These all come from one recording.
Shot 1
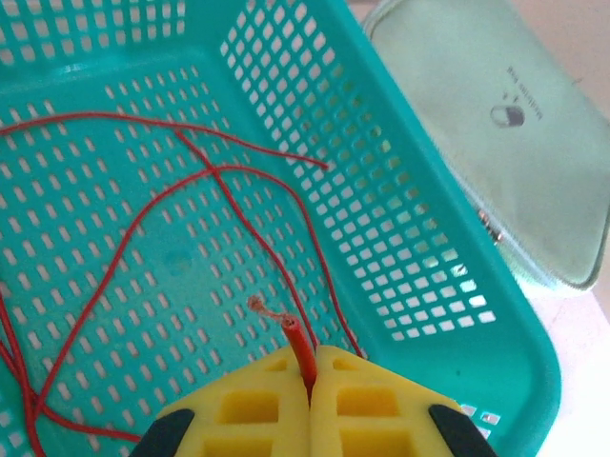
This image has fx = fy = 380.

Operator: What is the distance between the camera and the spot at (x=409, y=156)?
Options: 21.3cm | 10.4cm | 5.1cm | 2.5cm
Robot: 21.3cm
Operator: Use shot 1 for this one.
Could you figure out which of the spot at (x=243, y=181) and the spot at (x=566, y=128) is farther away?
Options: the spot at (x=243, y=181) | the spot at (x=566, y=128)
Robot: the spot at (x=566, y=128)
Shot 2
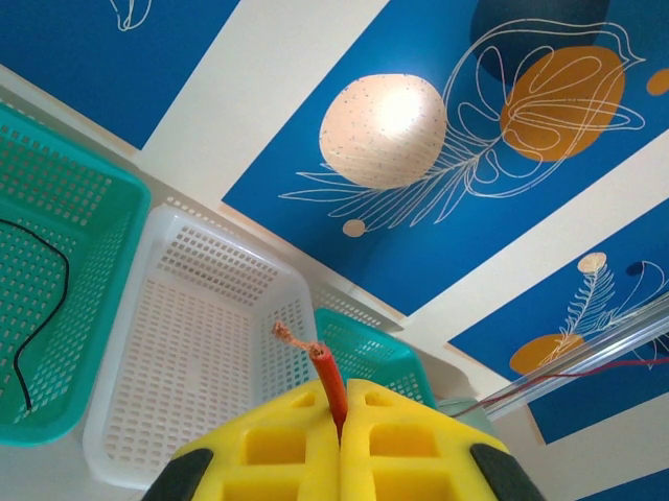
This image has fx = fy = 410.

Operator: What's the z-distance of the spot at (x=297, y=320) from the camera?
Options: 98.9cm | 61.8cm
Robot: 61.8cm
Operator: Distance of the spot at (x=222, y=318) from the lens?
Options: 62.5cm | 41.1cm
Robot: 62.5cm
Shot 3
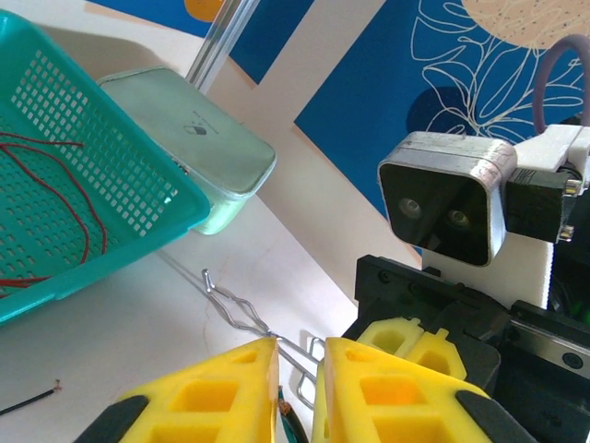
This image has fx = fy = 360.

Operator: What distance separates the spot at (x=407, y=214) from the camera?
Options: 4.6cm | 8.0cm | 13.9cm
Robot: 13.9cm
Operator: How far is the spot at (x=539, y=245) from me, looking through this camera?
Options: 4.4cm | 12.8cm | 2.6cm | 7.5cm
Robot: 12.8cm
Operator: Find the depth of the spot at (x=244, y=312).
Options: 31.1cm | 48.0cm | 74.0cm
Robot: 48.0cm
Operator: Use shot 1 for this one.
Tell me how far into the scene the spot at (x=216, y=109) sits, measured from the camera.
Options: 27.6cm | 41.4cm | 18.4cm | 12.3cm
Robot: 27.6cm
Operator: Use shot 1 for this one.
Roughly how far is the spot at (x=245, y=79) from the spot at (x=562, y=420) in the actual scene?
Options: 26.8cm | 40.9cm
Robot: 40.9cm
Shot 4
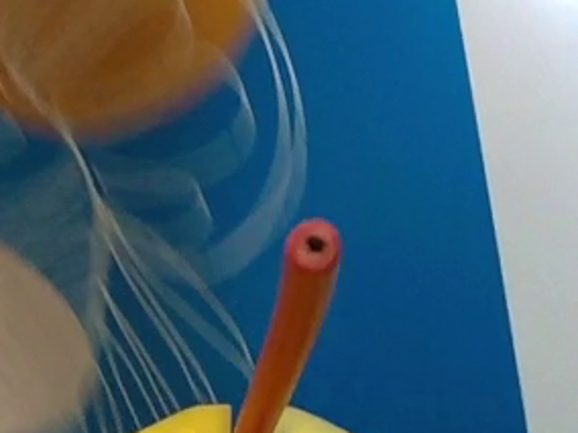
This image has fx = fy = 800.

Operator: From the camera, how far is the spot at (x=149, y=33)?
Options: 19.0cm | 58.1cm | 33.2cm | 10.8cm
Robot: 33.2cm
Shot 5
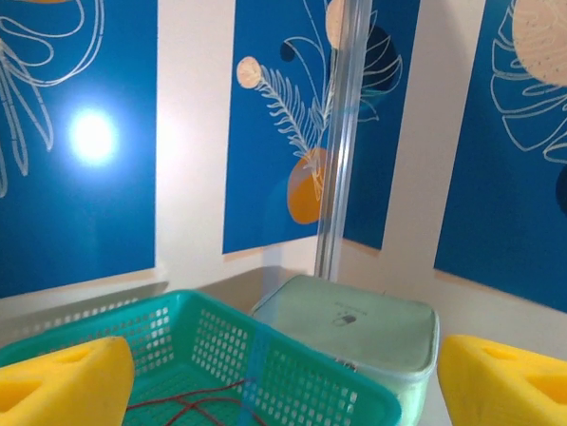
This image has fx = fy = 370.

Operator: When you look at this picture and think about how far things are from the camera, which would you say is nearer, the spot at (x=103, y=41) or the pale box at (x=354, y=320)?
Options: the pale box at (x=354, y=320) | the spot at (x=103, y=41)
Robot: the spot at (x=103, y=41)
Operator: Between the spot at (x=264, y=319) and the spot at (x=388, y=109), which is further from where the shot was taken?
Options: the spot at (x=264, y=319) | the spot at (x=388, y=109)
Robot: the spot at (x=388, y=109)
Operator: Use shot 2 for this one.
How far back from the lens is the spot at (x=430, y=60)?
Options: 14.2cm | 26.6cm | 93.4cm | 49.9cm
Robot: 49.9cm
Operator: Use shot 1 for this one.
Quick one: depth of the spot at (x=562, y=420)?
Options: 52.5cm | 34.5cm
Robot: 34.5cm
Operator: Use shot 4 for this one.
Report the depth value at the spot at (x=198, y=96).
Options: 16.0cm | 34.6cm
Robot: 34.6cm
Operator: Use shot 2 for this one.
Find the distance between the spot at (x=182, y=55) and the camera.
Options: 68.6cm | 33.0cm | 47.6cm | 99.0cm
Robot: 47.6cm
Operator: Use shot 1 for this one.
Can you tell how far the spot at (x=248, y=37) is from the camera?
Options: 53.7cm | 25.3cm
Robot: 25.3cm
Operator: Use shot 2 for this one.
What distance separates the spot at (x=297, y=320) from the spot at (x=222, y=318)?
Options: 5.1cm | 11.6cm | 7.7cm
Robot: 11.6cm
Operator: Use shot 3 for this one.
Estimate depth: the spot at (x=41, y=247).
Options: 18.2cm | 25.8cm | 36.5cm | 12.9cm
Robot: 36.5cm
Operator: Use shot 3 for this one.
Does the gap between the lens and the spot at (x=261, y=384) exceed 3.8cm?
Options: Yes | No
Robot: Yes
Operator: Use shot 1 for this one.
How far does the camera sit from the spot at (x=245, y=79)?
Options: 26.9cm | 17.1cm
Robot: 26.9cm
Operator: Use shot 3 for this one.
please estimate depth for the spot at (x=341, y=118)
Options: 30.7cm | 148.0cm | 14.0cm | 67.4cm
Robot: 67.4cm
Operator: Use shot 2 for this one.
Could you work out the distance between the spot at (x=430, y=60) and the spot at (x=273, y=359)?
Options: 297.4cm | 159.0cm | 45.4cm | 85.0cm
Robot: 45.4cm
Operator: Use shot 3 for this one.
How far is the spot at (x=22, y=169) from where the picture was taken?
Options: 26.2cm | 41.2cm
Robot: 41.2cm
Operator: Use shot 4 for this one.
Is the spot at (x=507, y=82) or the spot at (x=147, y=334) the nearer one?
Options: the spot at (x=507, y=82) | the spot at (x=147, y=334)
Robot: the spot at (x=507, y=82)
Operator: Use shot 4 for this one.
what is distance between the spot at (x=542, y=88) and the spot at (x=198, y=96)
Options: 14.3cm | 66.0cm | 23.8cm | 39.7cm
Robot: 14.3cm
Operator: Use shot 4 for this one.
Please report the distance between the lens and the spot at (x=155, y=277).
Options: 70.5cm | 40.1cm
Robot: 40.1cm
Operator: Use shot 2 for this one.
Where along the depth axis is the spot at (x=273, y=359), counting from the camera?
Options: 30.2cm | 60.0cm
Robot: 60.0cm
